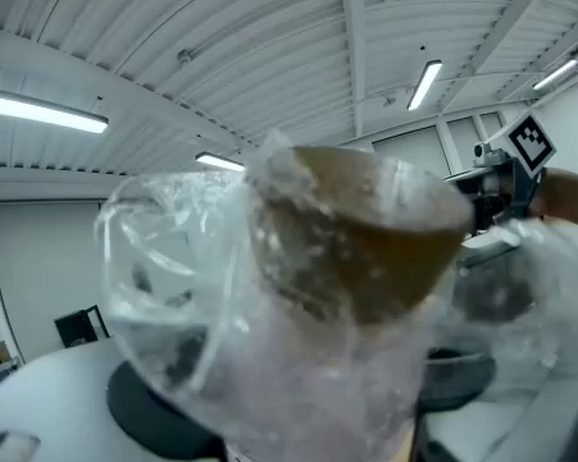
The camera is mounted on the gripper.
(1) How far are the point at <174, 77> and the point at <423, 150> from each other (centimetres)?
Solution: 460.1 cm
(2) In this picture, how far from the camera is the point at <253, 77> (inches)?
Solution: 67.6 in
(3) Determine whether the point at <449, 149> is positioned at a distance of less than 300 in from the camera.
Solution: Yes
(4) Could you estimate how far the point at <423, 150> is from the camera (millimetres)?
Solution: 3472 mm
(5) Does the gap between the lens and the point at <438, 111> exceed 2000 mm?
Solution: Yes
